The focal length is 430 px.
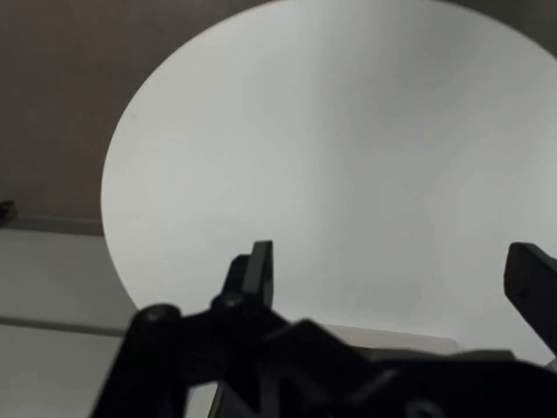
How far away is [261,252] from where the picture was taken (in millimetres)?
146

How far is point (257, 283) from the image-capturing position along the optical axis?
127mm

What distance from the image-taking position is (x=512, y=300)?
0.15 m

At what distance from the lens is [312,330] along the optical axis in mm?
97

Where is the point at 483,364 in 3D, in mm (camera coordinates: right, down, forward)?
(46, 35, 93)

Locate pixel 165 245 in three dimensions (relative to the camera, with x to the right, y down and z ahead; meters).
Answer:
(-0.188, 0.062, 0.724)

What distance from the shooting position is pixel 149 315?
0.11 m

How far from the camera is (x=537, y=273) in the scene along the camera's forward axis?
0.13 meters

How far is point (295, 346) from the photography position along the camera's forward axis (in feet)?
0.30

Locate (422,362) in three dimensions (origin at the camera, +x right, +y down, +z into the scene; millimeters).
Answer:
(33, 35, 95)

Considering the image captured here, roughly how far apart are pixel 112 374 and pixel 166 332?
15 mm

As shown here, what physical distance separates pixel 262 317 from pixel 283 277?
617 millimetres

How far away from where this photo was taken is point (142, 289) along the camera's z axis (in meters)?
0.79

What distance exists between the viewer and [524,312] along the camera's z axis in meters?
0.14
